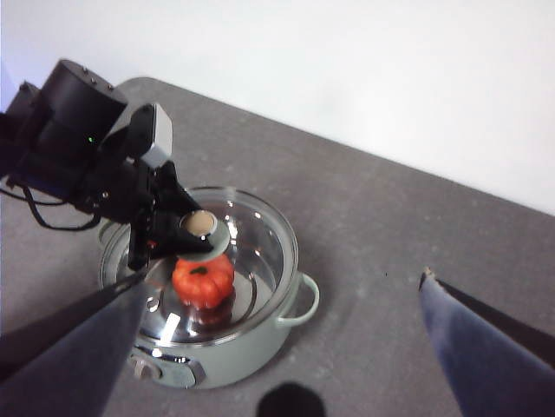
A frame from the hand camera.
(1) Would a small move of the gripper to the camera's right take it farther from the pumpkin?
Solution: yes
(2) If the image centre were the origin and the x-axis pointed left, would the pot at <187, 347>'s x value be positive or negative?
Solution: positive
(3) With the gripper at the image centre, which of its sides is less likely to bump the pot at <187, 347>, left or right?
Solution: right
